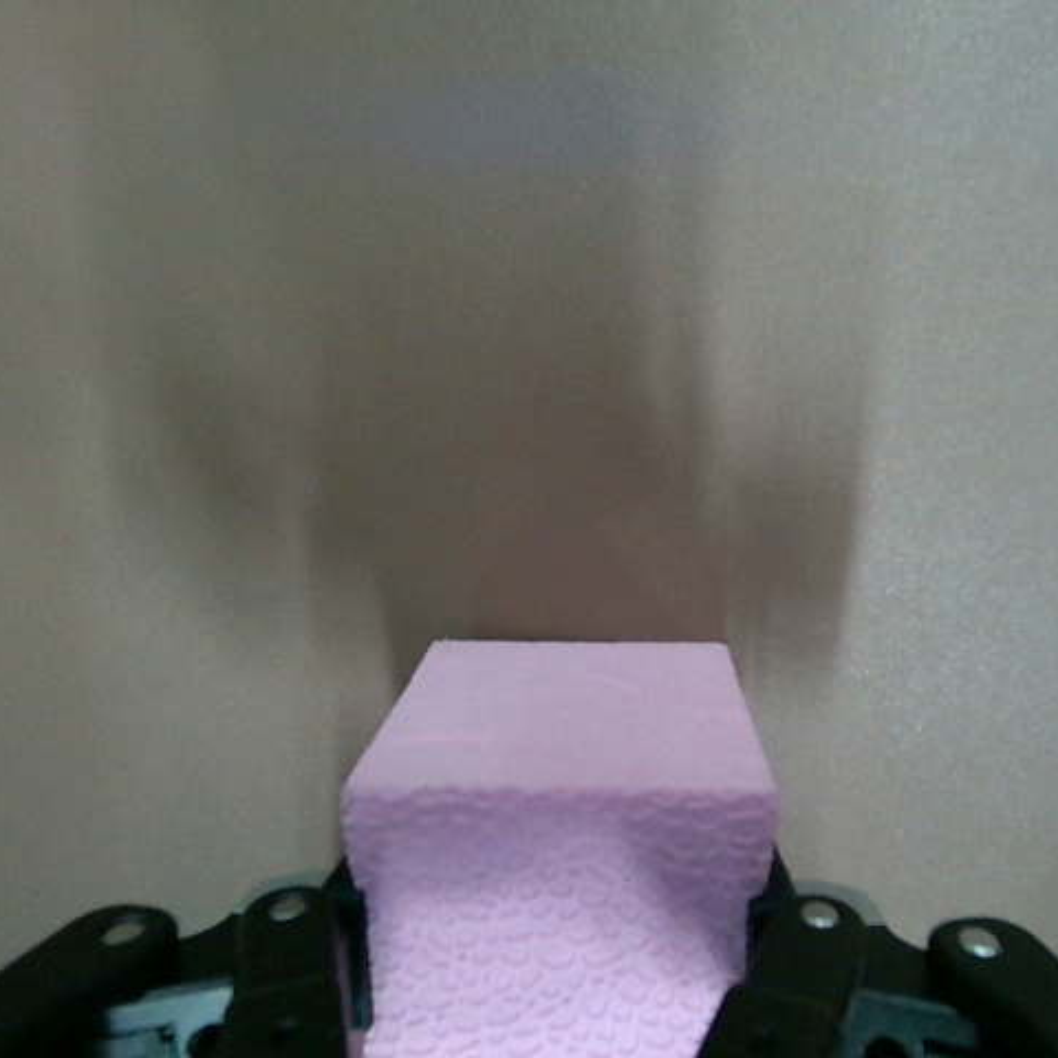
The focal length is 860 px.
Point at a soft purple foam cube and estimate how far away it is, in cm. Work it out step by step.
Location: (560, 805)
Edges: (347, 849), (770, 849)
Span in pixels = 770 - 347 = 423 px
Real span ~ 5.9 cm
Depth = focal length * real span / span in pixels = 860 * 5.9 / 423 = 12.0 cm
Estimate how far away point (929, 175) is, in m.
0.141
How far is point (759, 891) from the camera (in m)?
0.123
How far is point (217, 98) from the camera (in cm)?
15.2
